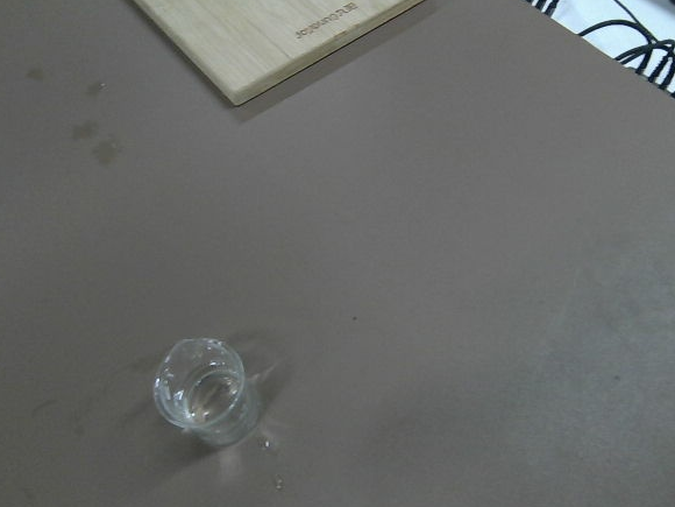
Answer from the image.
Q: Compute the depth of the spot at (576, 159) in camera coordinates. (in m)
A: Roughly 0.434 m from the viewpoint.
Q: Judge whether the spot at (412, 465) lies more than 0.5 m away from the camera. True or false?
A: false
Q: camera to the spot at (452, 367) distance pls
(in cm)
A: It's about 35.5 cm away.
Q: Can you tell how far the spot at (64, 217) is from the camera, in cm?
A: 42.8 cm from the camera.
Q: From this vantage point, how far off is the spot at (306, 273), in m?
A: 0.394 m from the camera.
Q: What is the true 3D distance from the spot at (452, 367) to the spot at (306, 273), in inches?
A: Around 4.8 in.
